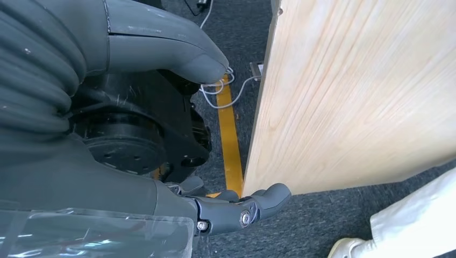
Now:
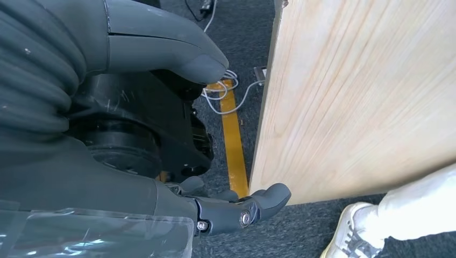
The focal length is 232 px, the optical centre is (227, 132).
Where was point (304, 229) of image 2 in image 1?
[296, 218]
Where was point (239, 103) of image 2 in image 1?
[235, 98]
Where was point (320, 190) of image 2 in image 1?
[312, 182]
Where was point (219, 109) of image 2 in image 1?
[216, 104]
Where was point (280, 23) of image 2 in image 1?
[275, 28]
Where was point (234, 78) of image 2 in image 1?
[230, 73]
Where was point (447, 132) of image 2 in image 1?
[427, 127]
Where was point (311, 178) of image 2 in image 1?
[303, 170]
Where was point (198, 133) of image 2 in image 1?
[197, 126]
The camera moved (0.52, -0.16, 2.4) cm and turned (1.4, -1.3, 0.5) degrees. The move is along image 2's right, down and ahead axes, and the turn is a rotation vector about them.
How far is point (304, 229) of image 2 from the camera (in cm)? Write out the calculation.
Match in image 1: (296, 218)
Lens distortion: small
Without the rotation = (296, 218) rotated by (-1.4, 1.3, -0.5) degrees = (303, 225)
Disparity in y = 225 - 229 = -4 px, too small to triangulate
Depth ~ 68.5 cm
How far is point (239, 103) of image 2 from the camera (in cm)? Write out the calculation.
Match in image 1: (235, 98)
Lens distortion: small
Without the rotation = (235, 98) rotated by (-1.4, 1.3, -0.5) degrees = (240, 104)
Disparity in x = 240 - 239 = 1 px, too small to triangulate
Depth ~ 91.1 cm
